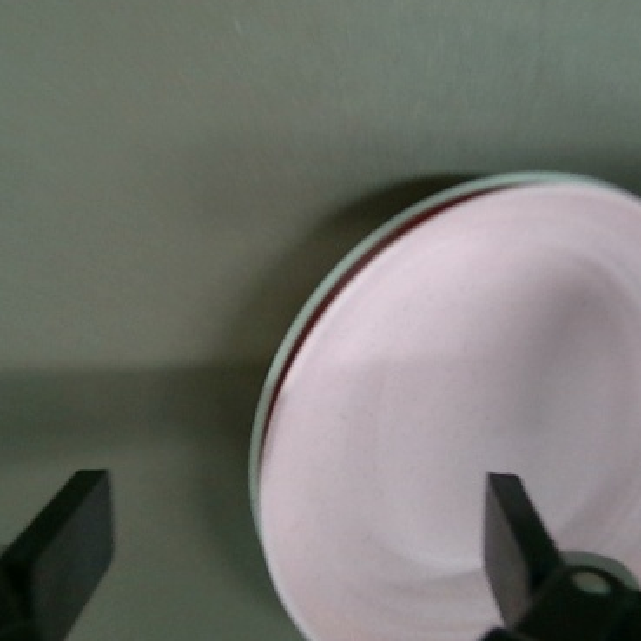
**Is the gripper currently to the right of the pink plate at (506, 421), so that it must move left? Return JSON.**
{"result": false}

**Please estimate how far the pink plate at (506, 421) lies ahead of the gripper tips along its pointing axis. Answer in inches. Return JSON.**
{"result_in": 3.6}

